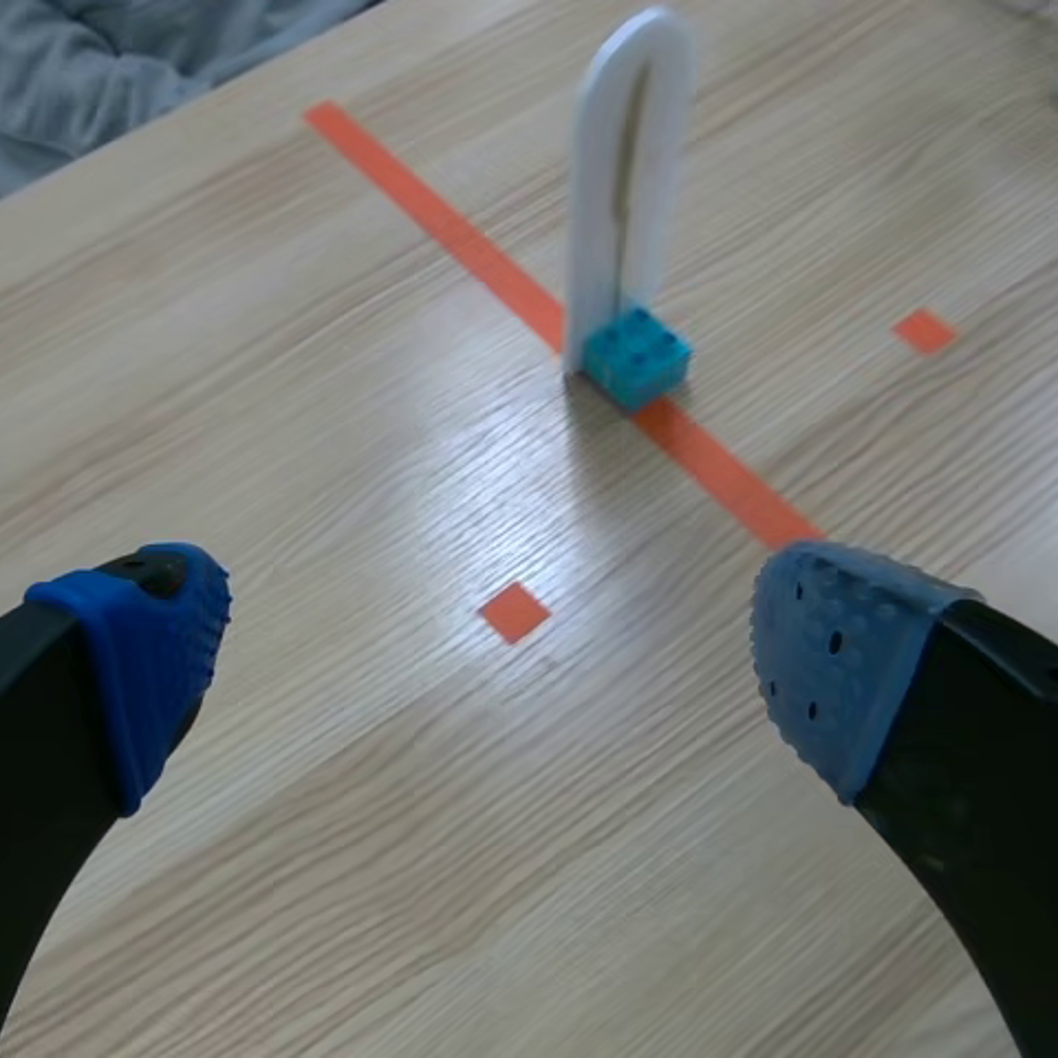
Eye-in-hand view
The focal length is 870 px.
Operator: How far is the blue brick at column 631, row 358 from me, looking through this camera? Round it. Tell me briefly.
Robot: The blue brick at column 631, row 358 has a depth from the camera of 35 centimeters.
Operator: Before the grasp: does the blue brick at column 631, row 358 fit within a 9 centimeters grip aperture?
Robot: yes
